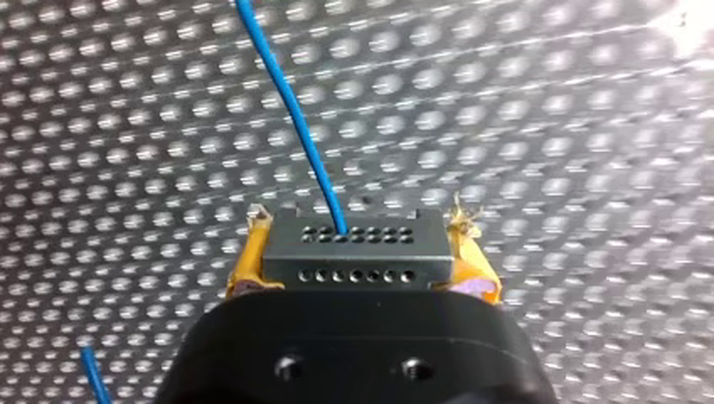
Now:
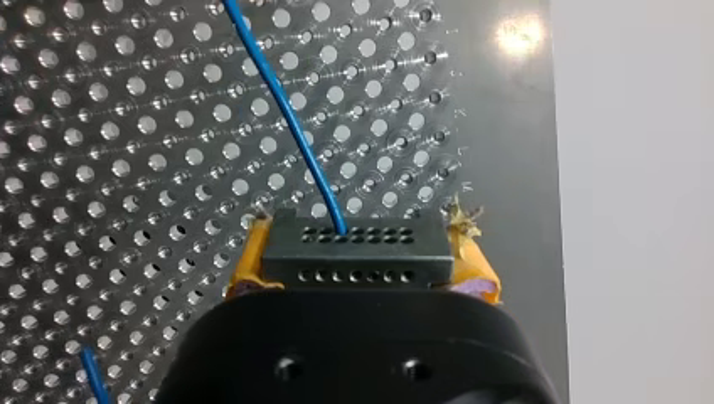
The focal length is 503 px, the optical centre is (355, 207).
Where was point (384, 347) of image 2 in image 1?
on the gripper
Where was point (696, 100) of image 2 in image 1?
out of view
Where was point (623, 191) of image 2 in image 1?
out of view
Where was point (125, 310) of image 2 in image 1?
hidden
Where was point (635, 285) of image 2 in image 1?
out of view
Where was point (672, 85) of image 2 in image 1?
out of view
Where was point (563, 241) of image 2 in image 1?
out of view
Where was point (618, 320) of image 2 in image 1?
out of view
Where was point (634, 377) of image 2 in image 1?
out of view
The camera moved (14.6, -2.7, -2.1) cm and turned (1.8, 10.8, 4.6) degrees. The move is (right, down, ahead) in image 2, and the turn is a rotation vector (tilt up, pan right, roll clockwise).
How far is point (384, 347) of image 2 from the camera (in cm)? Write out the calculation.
Same point in image 1: it moves with the camera, so can't triangulate
Depth by eye: about 7.5 cm
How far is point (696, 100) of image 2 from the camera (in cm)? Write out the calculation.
Same point in image 1: out of view, so can't triangulate
Depth by eye: about 27.7 cm
